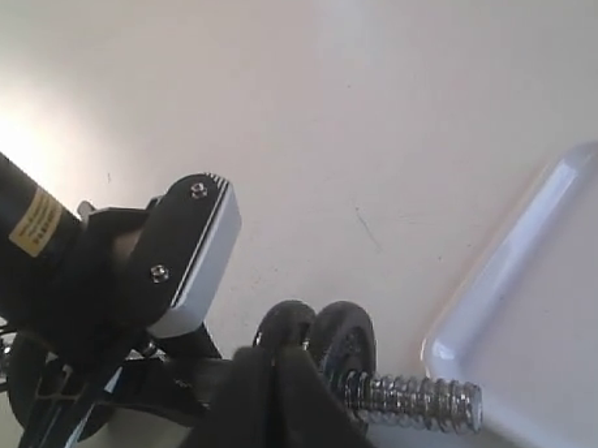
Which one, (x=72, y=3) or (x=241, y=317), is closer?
(x=241, y=317)

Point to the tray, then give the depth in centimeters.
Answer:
[586,322], 36.6 centimeters

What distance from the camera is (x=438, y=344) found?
38.4cm

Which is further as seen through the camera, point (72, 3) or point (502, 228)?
point (72, 3)

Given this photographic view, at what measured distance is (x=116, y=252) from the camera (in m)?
0.293

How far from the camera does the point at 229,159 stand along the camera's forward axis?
1.810ft

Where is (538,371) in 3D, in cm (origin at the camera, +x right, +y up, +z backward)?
(12.9, -8.0, -35.7)

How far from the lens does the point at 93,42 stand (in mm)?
766

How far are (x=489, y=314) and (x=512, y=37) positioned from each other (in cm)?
25.6

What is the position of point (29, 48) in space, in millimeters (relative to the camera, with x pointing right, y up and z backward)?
(-349, 227, -817)

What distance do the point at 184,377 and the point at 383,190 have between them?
21.5 cm

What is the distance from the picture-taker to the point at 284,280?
0.450 m

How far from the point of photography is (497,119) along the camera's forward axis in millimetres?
482

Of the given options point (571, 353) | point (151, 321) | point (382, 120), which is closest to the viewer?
point (151, 321)

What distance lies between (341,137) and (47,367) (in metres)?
0.294

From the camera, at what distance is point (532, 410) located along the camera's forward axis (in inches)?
13.58

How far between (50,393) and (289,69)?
386mm

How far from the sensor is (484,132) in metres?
0.478

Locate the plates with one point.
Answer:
(345, 334)
